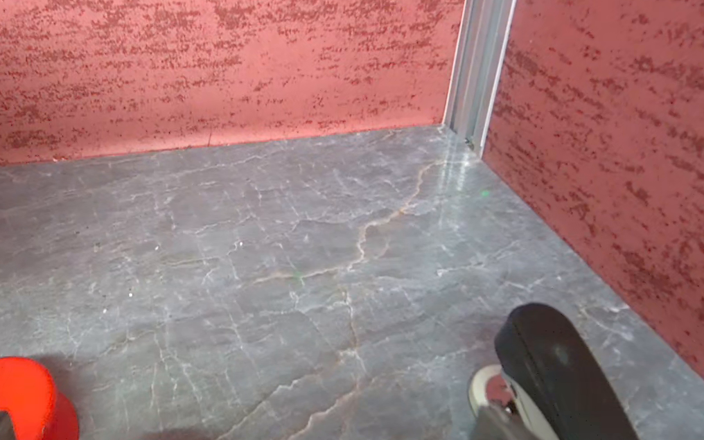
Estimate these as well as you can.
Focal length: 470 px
The distance between the camera and the spot at [258, 86] comes out to 460 mm.
The distance between the camera and the spot at [176, 32] comes out to 403 mm.
The distance between the camera and the spot at [333, 89] comes out to 490 mm.
The distance between the camera and the spot at [684, 95] comes out to 341 mm.
